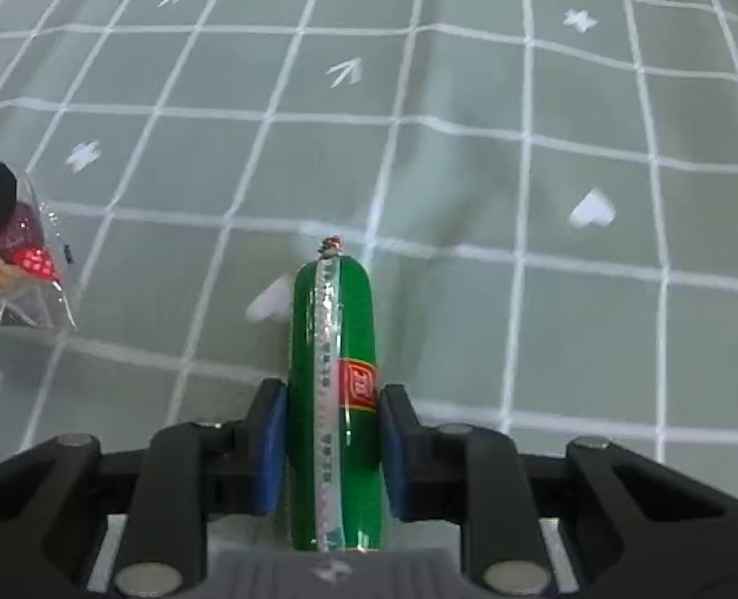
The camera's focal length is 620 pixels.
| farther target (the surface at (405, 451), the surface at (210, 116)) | The surface at (210, 116) |
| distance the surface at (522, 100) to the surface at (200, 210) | 12.4cm |
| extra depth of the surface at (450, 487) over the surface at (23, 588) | 4.2cm |
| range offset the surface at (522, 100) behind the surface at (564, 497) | 13.0cm |
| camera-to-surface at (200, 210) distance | 20.9cm |
